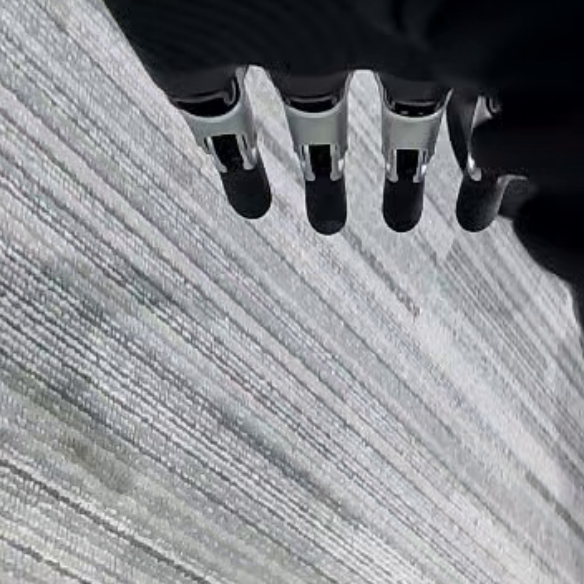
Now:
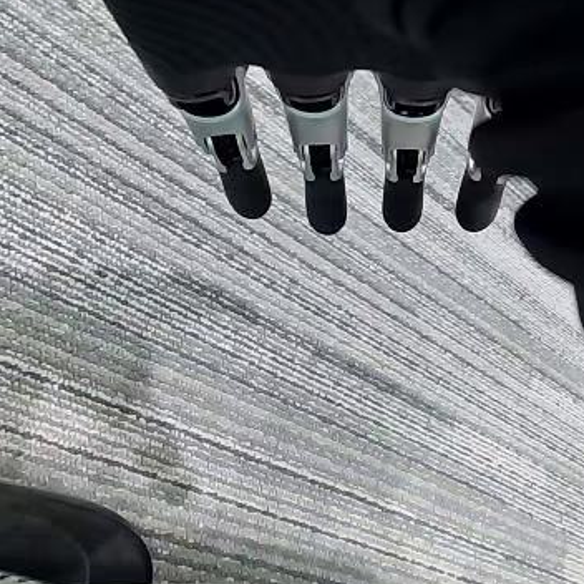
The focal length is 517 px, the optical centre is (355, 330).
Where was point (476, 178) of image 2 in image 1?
on the gripper
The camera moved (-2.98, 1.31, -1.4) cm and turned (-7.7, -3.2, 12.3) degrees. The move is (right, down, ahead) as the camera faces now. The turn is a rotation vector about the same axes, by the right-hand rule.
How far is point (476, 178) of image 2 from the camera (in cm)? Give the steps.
Same point in image 1: it moves with the camera, so can't triangulate
Estimated depth ≈ 17.2 cm
